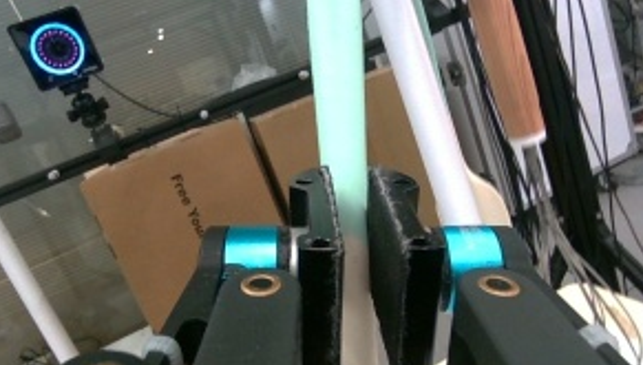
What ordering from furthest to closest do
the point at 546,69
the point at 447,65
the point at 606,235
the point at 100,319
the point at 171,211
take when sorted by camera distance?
the point at 100,319
the point at 447,65
the point at 171,211
the point at 606,235
the point at 546,69

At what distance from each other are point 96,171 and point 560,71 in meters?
1.519

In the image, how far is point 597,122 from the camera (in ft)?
7.097

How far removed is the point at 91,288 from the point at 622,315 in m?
2.413

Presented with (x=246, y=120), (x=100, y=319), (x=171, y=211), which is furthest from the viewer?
(x=100, y=319)

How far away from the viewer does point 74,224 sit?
2312 mm

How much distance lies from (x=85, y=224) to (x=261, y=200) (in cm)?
106.0

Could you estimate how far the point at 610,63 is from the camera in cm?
215.5

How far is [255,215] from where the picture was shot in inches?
73.39

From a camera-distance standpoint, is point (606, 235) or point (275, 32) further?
point (275, 32)

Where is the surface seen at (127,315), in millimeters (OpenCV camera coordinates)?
(-1019, 694, 2451)

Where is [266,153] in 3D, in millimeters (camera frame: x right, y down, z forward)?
(-217, -111, 1866)

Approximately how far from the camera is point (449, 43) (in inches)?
79.16

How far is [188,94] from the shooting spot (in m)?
2.562

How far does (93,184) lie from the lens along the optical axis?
5.528ft

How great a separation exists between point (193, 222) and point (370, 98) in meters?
0.843

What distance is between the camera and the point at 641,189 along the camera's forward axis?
7.097ft

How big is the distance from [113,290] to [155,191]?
0.970 metres

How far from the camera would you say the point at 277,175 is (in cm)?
187.9

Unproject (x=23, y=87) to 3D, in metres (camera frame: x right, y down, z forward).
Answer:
(-1.482, -0.472, 2.317)

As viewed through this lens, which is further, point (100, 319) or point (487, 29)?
point (100, 319)

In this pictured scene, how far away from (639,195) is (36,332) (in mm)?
2899

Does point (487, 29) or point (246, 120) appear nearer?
point (487, 29)
